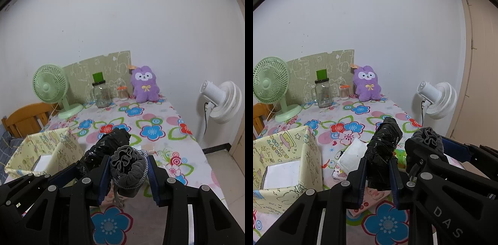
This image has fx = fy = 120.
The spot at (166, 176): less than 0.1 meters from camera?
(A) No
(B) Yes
B
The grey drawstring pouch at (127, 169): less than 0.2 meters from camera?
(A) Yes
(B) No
A
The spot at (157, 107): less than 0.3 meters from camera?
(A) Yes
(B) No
B
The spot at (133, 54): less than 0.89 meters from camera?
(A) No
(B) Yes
B
